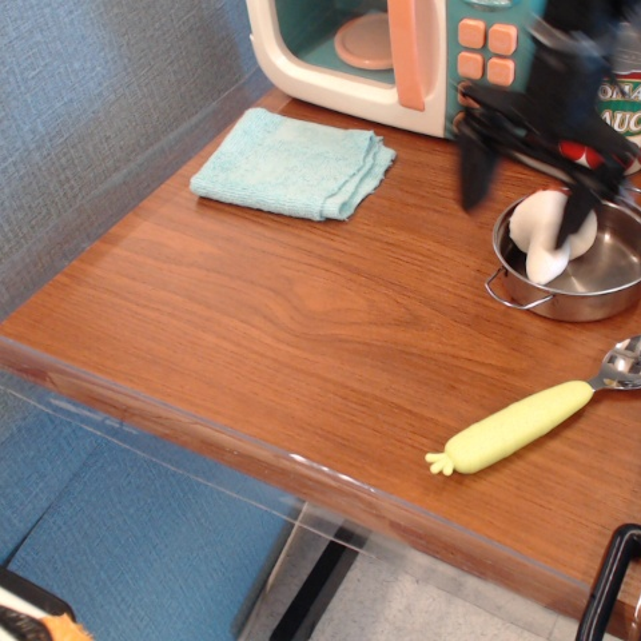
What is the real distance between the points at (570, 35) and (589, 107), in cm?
5.5
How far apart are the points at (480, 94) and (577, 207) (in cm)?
7.6
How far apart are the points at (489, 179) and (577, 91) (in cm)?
8.2
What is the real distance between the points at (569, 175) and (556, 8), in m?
0.082
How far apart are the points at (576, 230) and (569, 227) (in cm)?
0.4
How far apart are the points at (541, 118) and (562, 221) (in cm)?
5.3
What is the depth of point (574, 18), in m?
0.351
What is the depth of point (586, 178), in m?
0.389
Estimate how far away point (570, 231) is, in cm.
41.1
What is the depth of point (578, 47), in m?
0.354
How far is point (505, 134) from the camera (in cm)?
41.7
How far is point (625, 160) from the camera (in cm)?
38.0
